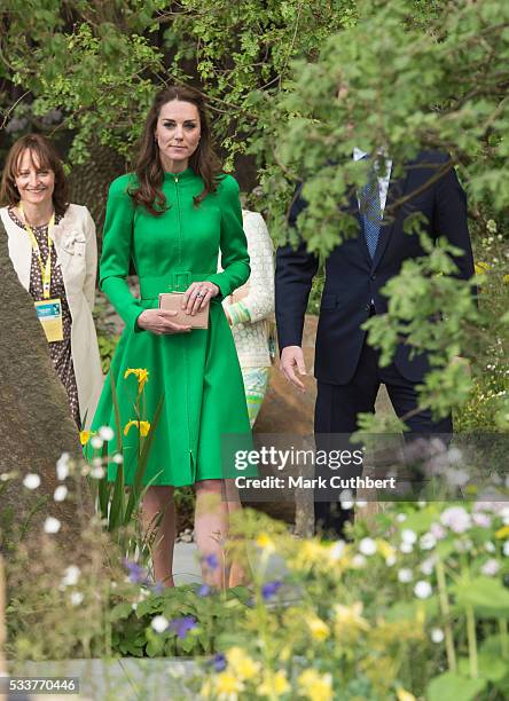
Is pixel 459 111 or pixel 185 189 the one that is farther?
pixel 185 189

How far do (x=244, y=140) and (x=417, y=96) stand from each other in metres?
12.3

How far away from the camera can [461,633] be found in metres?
7.97

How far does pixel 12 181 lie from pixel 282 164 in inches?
307

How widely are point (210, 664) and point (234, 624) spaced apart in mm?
943

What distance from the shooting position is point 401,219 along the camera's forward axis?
1081 centimetres

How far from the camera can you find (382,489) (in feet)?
41.5

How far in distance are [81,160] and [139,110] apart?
98 centimetres

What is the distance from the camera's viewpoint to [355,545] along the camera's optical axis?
27.2 feet

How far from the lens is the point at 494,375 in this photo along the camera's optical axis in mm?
10617

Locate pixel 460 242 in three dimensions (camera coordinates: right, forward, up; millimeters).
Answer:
(765, 10781, 403)

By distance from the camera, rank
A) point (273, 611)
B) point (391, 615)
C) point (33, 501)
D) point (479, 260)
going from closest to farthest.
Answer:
point (391, 615) < point (273, 611) < point (33, 501) < point (479, 260)

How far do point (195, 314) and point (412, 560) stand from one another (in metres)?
3.87

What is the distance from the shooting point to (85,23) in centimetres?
1827

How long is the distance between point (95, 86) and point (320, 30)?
136 centimetres

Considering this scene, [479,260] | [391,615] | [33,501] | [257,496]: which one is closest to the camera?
[391,615]

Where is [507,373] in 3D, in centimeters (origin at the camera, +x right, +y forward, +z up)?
(125, 1433, -12)

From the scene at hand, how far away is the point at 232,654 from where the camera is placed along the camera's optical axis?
255 inches

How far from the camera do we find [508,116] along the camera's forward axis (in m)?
7.44

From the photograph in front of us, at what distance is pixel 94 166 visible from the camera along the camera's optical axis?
25969mm

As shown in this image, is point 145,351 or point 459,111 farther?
point 145,351

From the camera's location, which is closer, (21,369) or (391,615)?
(391,615)

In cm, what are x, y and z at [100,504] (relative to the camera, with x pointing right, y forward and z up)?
(-60, 1126, -60)
